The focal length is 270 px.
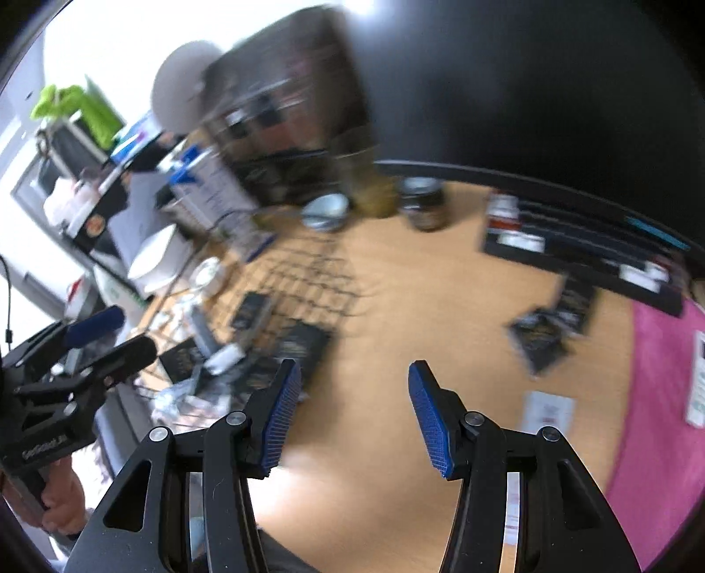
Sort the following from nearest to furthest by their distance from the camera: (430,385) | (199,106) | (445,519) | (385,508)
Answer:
1. (430,385)
2. (445,519)
3. (385,508)
4. (199,106)

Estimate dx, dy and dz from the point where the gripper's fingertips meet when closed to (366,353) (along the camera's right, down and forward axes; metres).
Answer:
(0.015, 0.026, 0.171)

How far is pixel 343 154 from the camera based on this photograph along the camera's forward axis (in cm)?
32.8

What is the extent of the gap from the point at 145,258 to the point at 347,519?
22.71 inches

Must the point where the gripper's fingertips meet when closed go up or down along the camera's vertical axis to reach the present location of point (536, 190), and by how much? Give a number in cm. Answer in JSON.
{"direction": "up", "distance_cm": 12.5}

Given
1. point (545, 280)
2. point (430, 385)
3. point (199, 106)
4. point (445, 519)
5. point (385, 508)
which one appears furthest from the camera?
point (199, 106)

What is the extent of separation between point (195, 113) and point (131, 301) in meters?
0.467

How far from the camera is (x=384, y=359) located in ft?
0.949

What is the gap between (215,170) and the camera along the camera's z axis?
0.331 m

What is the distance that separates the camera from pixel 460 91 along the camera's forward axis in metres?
0.154

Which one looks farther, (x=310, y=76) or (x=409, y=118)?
(x=310, y=76)

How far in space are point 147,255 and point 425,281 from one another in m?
0.537

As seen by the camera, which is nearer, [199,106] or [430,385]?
[430,385]

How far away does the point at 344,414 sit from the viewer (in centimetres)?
27.2

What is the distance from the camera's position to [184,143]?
487mm

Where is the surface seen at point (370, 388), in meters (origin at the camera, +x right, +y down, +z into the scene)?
(0.019, 0.097, 0.278)

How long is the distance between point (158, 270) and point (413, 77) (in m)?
0.520

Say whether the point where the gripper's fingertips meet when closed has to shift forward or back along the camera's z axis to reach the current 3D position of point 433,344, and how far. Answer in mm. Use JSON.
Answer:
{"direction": "forward", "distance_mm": 149}

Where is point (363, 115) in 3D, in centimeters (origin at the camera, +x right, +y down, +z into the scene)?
(1.7, -29.4, 36.8)

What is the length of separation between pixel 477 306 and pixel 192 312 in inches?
13.30

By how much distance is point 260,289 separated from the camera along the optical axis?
415mm

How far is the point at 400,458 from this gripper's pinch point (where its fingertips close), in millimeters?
162

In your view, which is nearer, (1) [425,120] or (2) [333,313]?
(1) [425,120]

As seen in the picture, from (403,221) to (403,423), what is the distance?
0.273 meters

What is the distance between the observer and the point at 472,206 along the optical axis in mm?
353

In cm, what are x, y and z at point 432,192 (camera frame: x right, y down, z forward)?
(9.8, -12.8, 30.5)

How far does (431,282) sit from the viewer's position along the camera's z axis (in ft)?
1.040
